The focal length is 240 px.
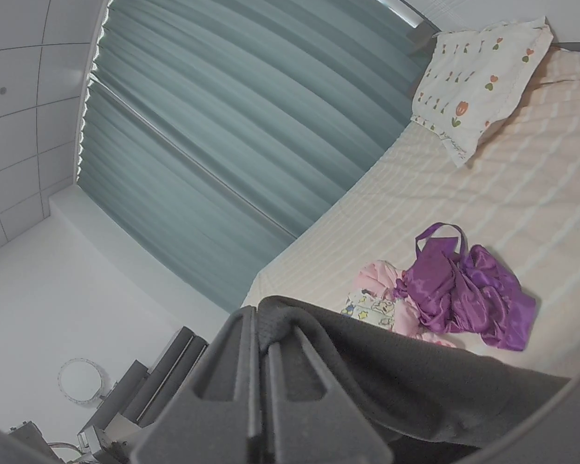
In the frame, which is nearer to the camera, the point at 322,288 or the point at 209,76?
the point at 322,288

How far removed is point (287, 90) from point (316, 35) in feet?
1.308

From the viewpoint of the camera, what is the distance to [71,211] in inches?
90.54

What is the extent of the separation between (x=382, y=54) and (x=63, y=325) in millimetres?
3863

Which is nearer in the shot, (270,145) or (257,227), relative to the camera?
(270,145)

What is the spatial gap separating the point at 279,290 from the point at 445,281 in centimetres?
97.2

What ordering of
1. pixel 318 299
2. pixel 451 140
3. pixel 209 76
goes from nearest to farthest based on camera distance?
pixel 451 140, pixel 318 299, pixel 209 76

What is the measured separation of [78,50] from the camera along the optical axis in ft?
4.038

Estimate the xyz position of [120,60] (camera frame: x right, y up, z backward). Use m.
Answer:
(-1.466, 1.455, -1.421)

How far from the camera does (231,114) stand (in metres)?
1.572

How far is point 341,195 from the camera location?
176.8 centimetres

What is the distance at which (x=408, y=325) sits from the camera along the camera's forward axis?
40.0cm

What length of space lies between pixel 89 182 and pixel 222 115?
2.252 metres

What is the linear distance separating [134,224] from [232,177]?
1636 millimetres

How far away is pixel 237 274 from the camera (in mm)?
2586

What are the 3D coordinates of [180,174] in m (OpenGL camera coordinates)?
(-0.987, 0.501, -1.989)

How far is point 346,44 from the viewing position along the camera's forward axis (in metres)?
1.178

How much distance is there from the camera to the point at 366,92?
132.9cm

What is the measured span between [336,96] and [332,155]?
1.308 ft

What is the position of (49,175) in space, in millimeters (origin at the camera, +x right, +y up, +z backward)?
(-2836, 538, -1944)

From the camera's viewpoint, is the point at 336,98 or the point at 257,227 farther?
the point at 257,227

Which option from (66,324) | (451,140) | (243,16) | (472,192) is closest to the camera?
(472,192)

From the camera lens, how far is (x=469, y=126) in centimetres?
53.1
